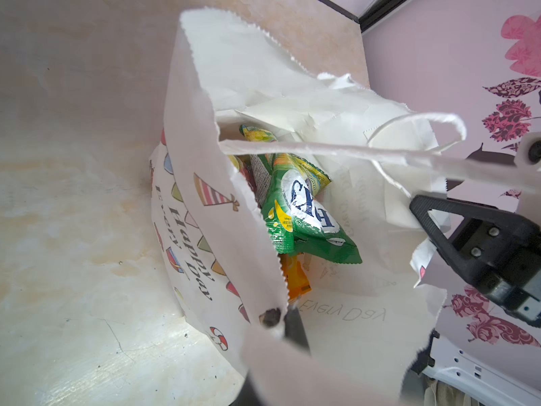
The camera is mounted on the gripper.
The estimated depth of pixel (504, 23) from the camera is 47.2 cm.
Pixel (111, 280) appears at a camera distance of 27.5 cm.
Measured point to point, pixel (56, 339) and pixel (111, 280) are 6.5 cm apart.
From the viewpoint of this photo, pixel (212, 381) is 33.5 cm away.
